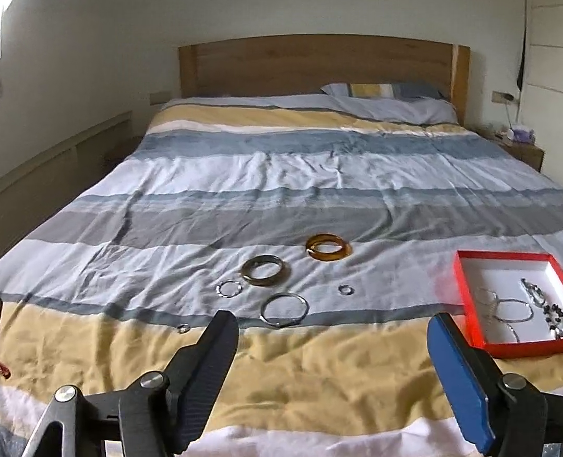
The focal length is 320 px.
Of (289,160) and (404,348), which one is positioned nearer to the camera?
(404,348)

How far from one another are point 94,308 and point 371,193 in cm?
68.1

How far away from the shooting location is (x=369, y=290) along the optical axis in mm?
483

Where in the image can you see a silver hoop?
[284,308]

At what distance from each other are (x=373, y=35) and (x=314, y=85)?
505mm

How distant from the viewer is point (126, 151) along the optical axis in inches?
77.82

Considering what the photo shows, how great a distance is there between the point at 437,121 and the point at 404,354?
5.102ft

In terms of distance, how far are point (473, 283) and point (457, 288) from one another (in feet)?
0.111

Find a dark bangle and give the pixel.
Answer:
(264, 269)

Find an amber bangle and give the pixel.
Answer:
(327, 248)

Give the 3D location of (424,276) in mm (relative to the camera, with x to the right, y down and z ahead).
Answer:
(239, 81, 500)

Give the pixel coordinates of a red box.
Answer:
(469, 294)

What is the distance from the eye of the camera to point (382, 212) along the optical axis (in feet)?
2.312

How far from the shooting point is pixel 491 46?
157.8 centimetres

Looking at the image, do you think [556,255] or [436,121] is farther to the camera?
[436,121]

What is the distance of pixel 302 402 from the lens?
31.7cm

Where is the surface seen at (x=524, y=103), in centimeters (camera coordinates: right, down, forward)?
(167.7, -91.6, 166.6)

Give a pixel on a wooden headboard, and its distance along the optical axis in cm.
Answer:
(321, 64), 177.1 cm

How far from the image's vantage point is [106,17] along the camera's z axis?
1.527 metres

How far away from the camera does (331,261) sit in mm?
556

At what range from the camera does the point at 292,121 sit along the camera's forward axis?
1.499 meters

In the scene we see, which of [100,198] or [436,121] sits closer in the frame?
[100,198]
